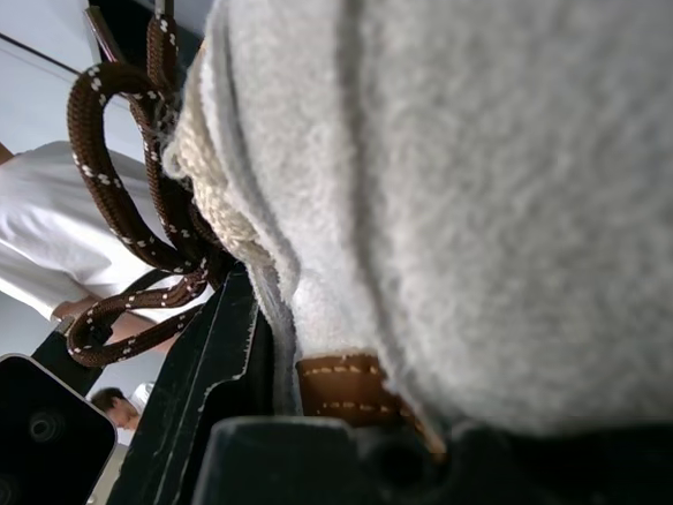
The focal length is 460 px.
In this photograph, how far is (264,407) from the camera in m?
0.067

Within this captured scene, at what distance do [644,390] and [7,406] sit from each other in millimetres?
143

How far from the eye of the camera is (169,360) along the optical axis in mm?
73

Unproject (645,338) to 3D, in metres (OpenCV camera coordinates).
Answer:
(0.036, 0.010, 0.053)

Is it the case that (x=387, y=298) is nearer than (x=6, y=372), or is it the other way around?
(x=387, y=298)

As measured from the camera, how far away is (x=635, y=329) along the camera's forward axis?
0.053 meters

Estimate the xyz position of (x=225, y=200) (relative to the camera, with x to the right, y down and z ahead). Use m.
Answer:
(-0.016, -0.008, 0.067)

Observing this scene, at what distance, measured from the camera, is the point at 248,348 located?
6.9cm

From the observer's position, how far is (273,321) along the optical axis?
7.2 cm

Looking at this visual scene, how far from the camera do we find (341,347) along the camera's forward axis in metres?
0.065

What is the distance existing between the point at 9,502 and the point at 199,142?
110mm

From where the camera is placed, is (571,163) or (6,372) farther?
(6,372)

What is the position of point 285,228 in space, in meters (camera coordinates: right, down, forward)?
(-0.007, -0.003, 0.065)

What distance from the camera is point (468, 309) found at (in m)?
0.058

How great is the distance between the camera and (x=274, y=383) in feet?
0.230

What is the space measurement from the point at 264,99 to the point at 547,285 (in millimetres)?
43

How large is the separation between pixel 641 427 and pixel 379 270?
38 mm

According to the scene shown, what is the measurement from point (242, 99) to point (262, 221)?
17mm

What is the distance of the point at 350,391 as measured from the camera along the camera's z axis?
0.210 feet

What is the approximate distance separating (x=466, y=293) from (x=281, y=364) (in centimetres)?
3.0
